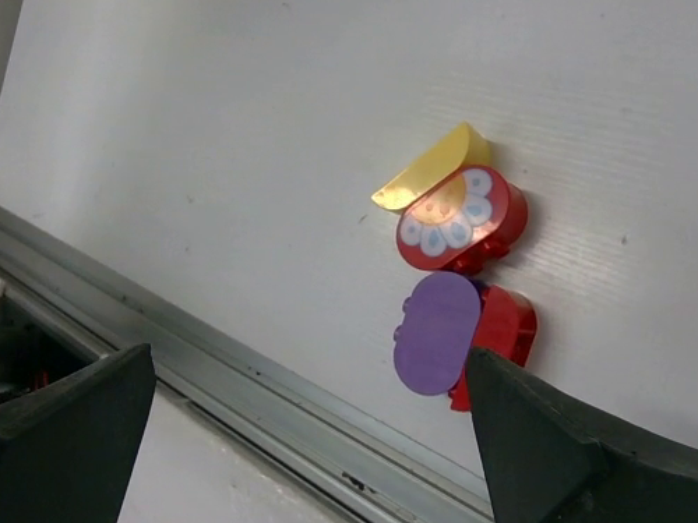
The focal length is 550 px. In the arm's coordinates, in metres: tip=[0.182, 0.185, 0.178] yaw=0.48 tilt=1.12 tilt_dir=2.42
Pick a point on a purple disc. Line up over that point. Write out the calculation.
Purple disc: at (436, 332)
Spot straight below the gripper: (511, 359)
Error right in the picture: about -0.026 m
Error up in the picture: about 0.013 m
Picture right, in the arm's axes = (cos(yaw), sin(yaw)) = (cos(0.48), sin(0.48)) = (0.887, 0.462)
Picture up, in the arm's axes = (-sin(yaw), cos(yaw)) = (-0.462, 0.887)
Move = error right * picture right + error up * picture up = -0.026 * (0.887, 0.462) + 0.013 * (-0.462, 0.887) = (-0.029, 0.000) m
New position = tip + move = (0.182, 0.185) + (-0.029, 0.000) = (0.153, 0.185) m
Distance to move = sqrt((-0.029)^2 + 0.000^2) = 0.029 m
Lined up before the move (within 0.02 m)? 0.029 >= 0.02, so no
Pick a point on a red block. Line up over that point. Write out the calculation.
Red block: at (506, 327)
Spot straight below the gripper: (511, 359)
Error right in the picture: about 0.008 m
Error up in the picture: about 0.015 m
Picture right, in the arm's axes = (cos(yaw), sin(yaw)) = (cos(0.48), sin(0.48)) = (0.887, 0.462)
Picture up, in the arm's axes = (-sin(yaw), cos(yaw)) = (-0.462, 0.887)
Move = error right * picture right + error up * picture up = 0.008 * (0.887, 0.462) + 0.015 * (-0.462, 0.887) = (0.000, 0.017) m
New position = tip + move = (0.182, 0.185) + (0.000, 0.017) = (0.182, 0.202) m
Distance to move = sqrt(0.000^2 + 0.017^2) = 0.017 m
Lined up before the move (within 0.02 m)? 0.017 < 0.02, so yes
